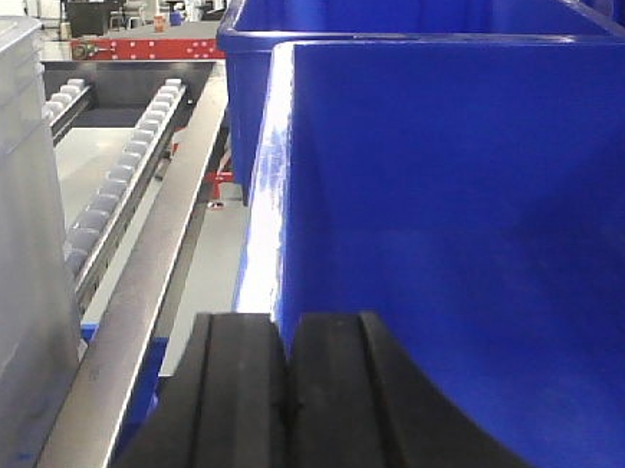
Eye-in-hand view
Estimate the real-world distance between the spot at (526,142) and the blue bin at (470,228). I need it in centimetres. Straight line: 8.7 centimetres.
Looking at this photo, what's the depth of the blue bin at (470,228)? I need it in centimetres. The blue bin at (470,228) sits about 61.7 centimetres away.
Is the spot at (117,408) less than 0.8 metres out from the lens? Yes
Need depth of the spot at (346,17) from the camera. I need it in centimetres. Depth: 124.5 centimetres.
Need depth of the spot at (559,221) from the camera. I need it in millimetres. About 612 millimetres from the camera.
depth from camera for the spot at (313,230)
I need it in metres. The spot at (313,230) sits about 0.602 metres away.
